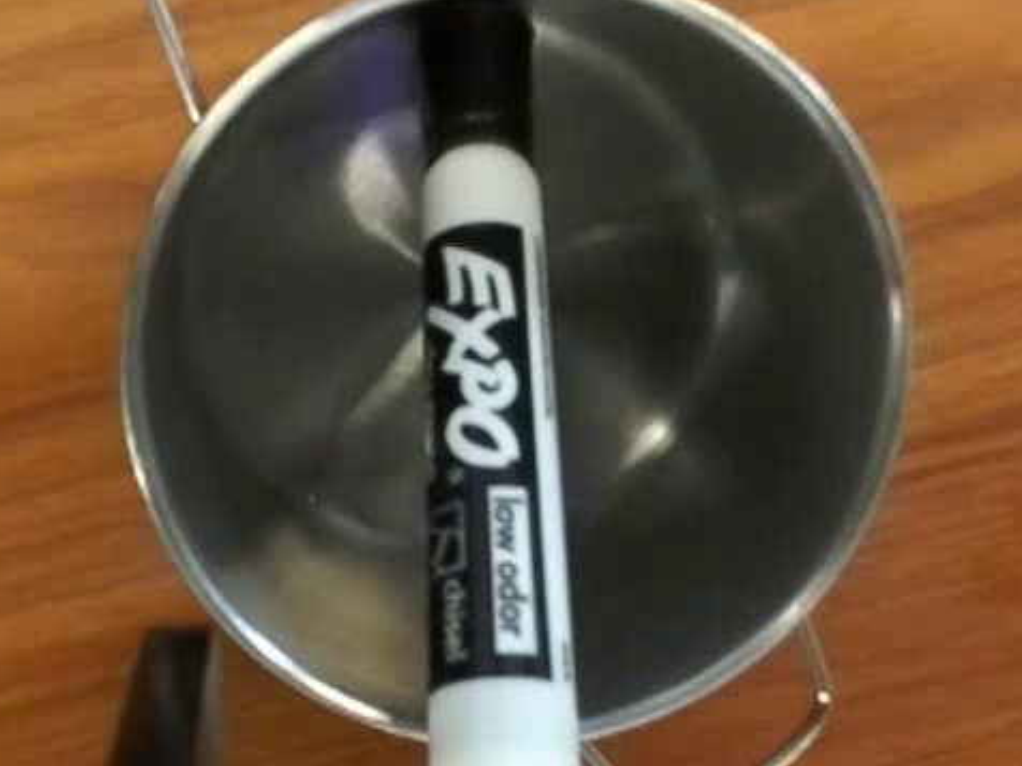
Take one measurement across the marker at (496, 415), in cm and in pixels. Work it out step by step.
Real span ≈ 1.6 cm
Opposite edges: (429, 418), (556, 413)
Span in the image = sqrt((556 - 429)^2 + (418 - 413)^2) = 127 px
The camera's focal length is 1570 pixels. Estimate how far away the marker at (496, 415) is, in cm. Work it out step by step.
Distance from the camera = focal length * real span / span in the image = 1570 * 1.6 / 127 = 19.8 cm
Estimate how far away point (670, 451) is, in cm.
25.0
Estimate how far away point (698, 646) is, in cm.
21.2
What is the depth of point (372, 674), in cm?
21.0
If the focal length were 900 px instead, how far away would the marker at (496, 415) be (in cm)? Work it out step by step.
Distance from the camera = focal length * real span / span in the image = 900 * 1.6 / 127 = 11.3 cm
